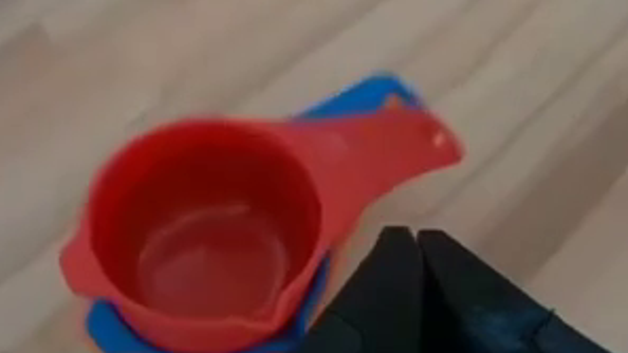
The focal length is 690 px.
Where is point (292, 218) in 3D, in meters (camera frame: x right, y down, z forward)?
(-0.007, 0.015, 0.244)

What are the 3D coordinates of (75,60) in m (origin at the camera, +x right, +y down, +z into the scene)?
(-0.109, -0.053, 0.320)

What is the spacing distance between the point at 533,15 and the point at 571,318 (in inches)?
5.87

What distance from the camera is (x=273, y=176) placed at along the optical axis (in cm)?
24.0

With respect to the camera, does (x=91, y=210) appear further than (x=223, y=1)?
No

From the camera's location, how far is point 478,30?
33.1 cm

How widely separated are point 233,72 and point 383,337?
0.262 m

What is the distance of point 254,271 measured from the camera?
0.823ft

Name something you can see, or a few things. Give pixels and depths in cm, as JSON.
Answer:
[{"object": "red cup", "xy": [208, 229], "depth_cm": 25.4}]

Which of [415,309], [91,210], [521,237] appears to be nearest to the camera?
[415,309]

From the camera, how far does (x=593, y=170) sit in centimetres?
30.9

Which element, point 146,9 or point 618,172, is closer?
point 618,172

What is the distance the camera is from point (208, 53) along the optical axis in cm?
32.2

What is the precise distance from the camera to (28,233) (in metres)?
0.294

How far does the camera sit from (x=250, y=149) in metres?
0.237

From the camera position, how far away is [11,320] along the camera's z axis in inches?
11.11

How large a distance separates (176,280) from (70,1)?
0.528ft

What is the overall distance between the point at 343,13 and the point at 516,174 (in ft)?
0.371
